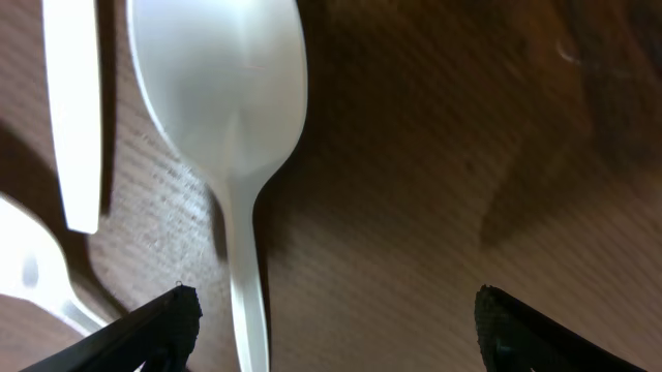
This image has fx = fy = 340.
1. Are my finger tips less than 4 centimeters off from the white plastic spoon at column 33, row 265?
no
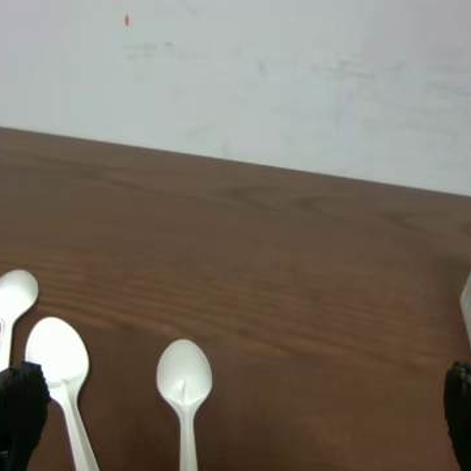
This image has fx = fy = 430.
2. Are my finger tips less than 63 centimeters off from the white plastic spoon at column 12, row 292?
yes
